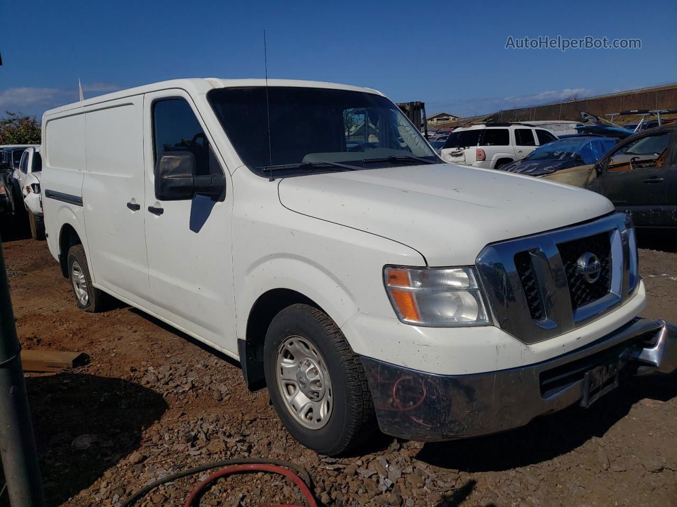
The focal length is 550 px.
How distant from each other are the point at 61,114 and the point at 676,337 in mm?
5647

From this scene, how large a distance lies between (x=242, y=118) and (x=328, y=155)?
0.60 meters

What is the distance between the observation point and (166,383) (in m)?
4.03

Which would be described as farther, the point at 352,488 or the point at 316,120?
the point at 316,120

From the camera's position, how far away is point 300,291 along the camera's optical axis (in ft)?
9.09

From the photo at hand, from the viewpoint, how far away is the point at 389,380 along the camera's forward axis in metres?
2.42

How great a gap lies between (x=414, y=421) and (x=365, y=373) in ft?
1.02

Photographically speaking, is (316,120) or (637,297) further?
(316,120)

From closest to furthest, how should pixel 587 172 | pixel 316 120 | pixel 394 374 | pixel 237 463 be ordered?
pixel 394 374, pixel 237 463, pixel 316 120, pixel 587 172

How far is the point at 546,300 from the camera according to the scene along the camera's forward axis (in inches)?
96.4

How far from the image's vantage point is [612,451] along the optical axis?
9.91 ft

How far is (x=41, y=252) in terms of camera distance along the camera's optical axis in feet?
31.9

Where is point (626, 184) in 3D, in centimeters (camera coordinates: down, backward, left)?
(-97, -767, -405)

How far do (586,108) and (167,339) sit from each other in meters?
39.2

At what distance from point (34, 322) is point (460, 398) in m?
4.96

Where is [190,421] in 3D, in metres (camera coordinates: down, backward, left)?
(1.06, -3.43, 0.93)

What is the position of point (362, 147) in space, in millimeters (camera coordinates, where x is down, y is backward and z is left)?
(-754, -3859, -170)

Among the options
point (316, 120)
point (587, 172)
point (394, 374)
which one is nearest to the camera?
point (394, 374)

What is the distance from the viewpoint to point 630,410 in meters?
3.44

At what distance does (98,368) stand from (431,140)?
2127 cm

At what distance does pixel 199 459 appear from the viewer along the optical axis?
3014 millimetres

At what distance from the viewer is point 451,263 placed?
7.63 feet
